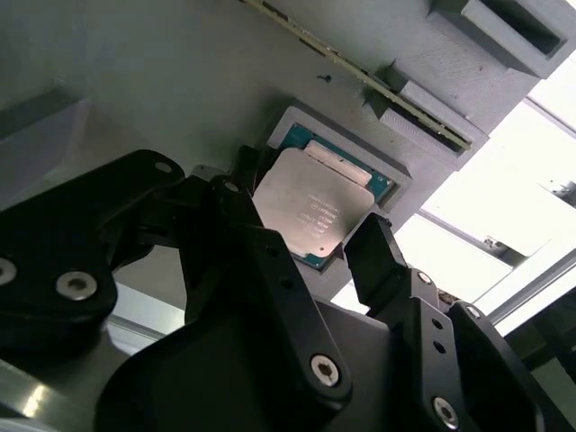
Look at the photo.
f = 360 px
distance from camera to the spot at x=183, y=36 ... 5.0 inches
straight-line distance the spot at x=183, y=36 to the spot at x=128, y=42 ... 0.8 inches
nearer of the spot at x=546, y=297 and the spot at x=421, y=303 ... The spot at x=421, y=303
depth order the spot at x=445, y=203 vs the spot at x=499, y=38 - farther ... The spot at x=445, y=203
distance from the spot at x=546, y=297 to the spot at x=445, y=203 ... 3.5 inches
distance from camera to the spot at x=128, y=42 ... 5.0 inches
